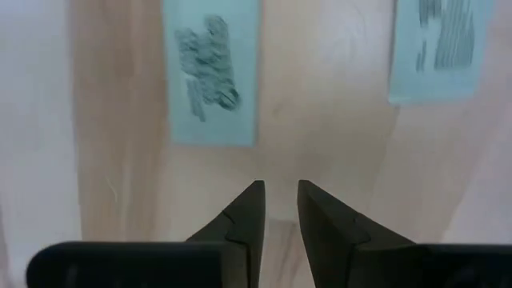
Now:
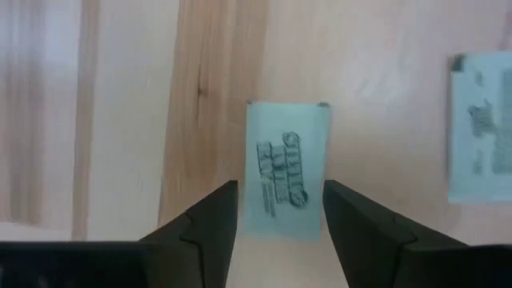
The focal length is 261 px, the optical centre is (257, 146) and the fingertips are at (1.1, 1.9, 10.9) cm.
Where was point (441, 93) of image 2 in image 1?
out of view
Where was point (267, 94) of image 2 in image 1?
out of view
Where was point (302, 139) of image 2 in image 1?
[229, 24]
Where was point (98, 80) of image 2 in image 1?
out of view
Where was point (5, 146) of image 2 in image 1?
out of view
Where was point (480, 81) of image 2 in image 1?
out of view
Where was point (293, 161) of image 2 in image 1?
[219, 53]
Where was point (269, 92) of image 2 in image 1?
out of view
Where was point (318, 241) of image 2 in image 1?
[251, 146]
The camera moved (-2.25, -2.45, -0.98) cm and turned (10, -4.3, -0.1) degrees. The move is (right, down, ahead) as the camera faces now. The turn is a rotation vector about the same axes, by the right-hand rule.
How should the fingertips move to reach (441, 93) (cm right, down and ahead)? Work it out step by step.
Match in image 1: out of view, so can't triangulate
Estimated depth ~ 10.6 cm
Right of the camera = (x - centre x) * depth / focal length = (441 - 257) * 10.6 / 261 = 7.5 cm
Down from the camera = (y - centre y) * depth / focal length = (93 - 146) * 10.6 / 261 = -2.2 cm
From the fingertips = (right, down, depth) - fingertips = (7.5, -2.2, 10.6) - (1.1, 1.9, 10.9) = (6.4, -4.1, -0.3) cm
Would closing now pinch that exact spot? no
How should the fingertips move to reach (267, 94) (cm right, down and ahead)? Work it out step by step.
Match in image 1: out of view, so can't triangulate
Estimated depth ~ 11.2 cm
Right of the camera = (x - centre x) * depth / focal length = (267 - 257) * 11.2 / 261 = 0.4 cm
Down from the camera = (y - centre y) * depth / focal length = (94 - 146) * 11.2 / 261 = -2.2 cm
From the fingertips = (right, down, depth) - fingertips = (0.4, -2.2, 11.2) - (1.1, 1.9, 10.9) = (-0.7, -4.1, 0.3) cm
Would closing now pinch that exact spot? no
